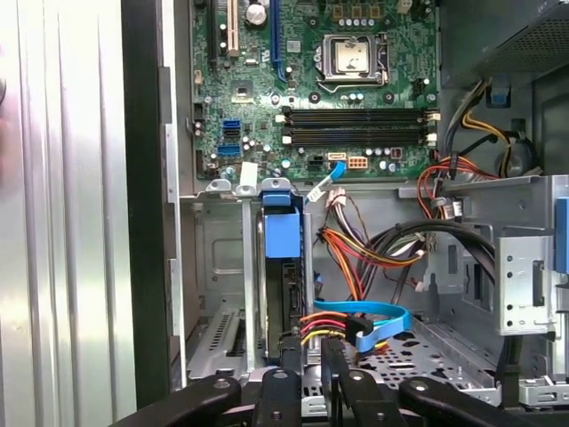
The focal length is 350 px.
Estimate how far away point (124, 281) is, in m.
0.37
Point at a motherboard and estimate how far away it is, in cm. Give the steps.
Location: (307, 84)
Endpoints: (193, 90), (436, 90)
Apparent size = 436 - 193 = 243 px
True size ≈ 25.0 cm
Distance = focal length · true size / apparent size = 350 · 25.0 / 243 = 36.0 cm
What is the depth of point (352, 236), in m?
0.34
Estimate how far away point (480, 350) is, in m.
0.29
